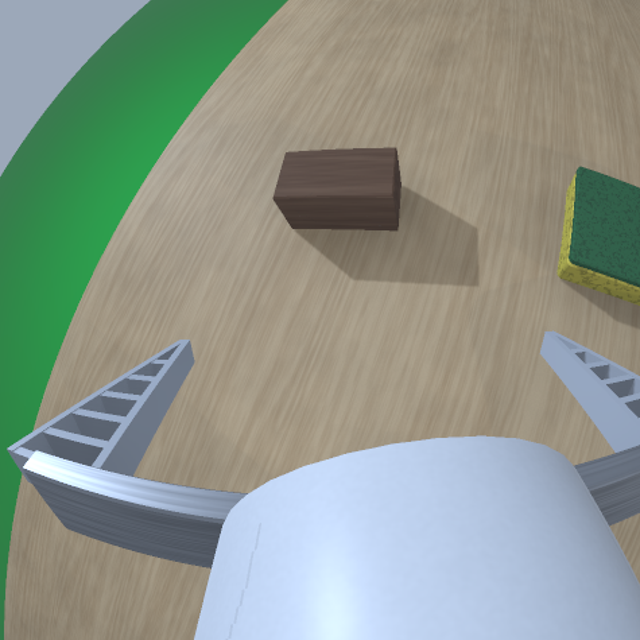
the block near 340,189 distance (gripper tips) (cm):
13.6
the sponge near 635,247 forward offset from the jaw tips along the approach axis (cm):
7.8
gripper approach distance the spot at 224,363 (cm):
11.1
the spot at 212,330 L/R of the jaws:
left
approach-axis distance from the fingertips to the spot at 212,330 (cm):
12.9
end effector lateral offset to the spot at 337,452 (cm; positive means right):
-0.9
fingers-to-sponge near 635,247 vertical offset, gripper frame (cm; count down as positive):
-1.5
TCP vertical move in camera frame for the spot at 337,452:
down
